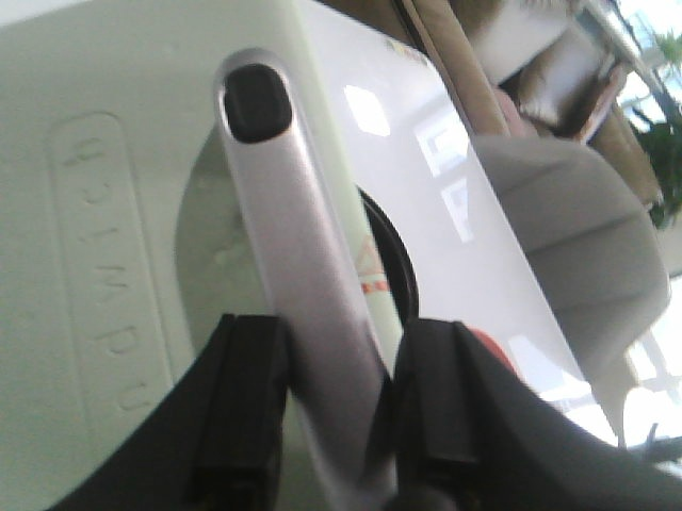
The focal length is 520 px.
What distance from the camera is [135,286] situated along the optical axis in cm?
15.8

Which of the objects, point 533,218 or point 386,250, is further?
point 533,218

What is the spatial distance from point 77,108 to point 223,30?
56mm

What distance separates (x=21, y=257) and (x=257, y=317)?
0.102 metres

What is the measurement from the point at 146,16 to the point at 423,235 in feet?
1.700

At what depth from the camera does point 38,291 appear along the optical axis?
0.527 ft

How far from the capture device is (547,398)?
2.354 ft

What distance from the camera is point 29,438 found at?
5.89 inches

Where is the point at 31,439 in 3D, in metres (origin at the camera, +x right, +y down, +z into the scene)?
(-0.088, 0.059, 0.150)

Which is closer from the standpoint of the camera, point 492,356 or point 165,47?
point 492,356

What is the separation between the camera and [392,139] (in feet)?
2.370

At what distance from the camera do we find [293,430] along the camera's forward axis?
0.133m

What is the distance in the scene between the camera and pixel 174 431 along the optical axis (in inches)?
2.97

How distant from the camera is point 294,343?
110mm

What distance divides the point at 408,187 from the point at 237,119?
0.586 metres

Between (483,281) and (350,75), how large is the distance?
0.339m

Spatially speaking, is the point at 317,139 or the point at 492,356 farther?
the point at 317,139

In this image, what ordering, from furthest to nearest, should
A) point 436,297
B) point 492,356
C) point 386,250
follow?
point 436,297 → point 386,250 → point 492,356

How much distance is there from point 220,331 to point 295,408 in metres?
0.025

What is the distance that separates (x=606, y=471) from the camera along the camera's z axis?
0.066 metres

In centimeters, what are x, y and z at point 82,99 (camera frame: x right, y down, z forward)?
(-8.8, -4.5, 18.0)

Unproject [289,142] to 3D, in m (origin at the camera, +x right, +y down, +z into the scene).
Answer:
(-0.012, -0.020, 0.118)

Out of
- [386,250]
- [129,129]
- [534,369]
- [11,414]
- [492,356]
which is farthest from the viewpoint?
[534,369]
